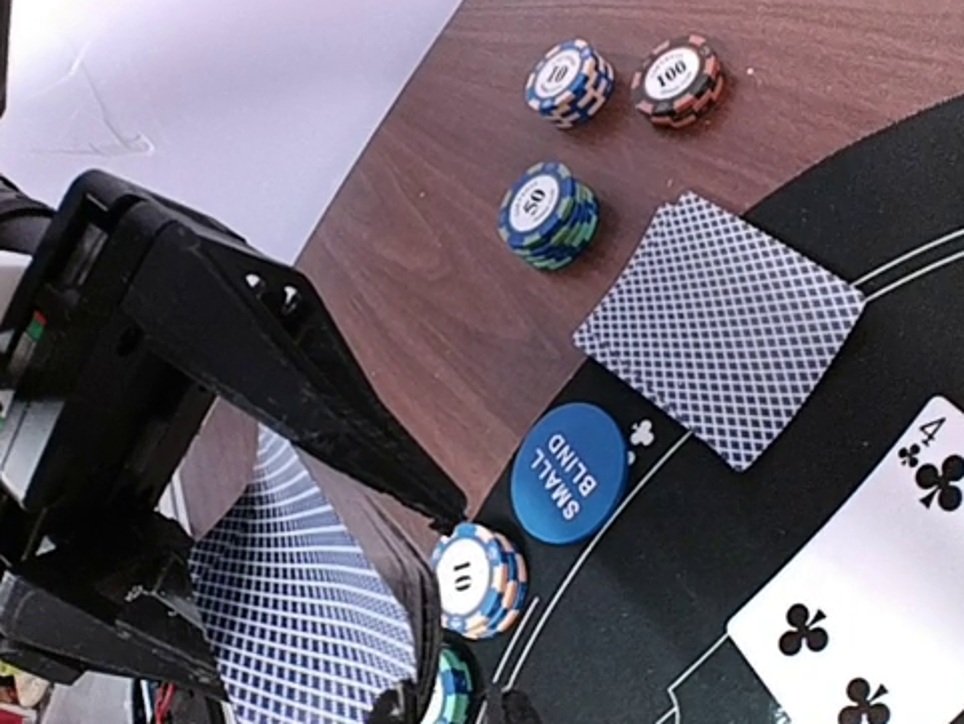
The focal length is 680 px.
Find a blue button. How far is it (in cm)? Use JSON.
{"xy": [574, 460], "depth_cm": 22.6}
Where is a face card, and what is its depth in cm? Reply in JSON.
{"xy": [938, 570], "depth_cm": 12.8}
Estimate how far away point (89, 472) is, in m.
0.145
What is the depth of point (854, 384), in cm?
16.3
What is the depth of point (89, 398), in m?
0.129
